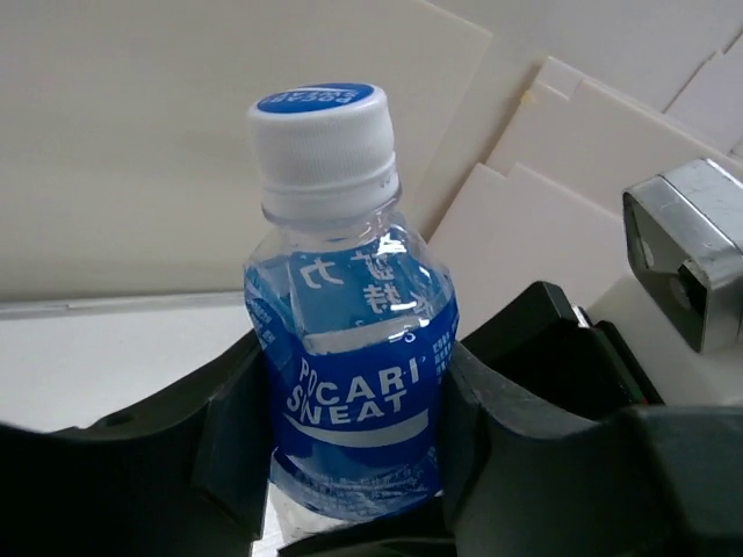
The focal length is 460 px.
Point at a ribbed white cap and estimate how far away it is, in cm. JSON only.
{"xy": [323, 138], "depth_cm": 9.2}
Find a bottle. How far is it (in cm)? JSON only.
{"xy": [352, 302], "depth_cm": 10.0}
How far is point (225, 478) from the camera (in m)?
0.09
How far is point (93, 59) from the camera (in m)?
0.49
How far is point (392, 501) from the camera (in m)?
0.12
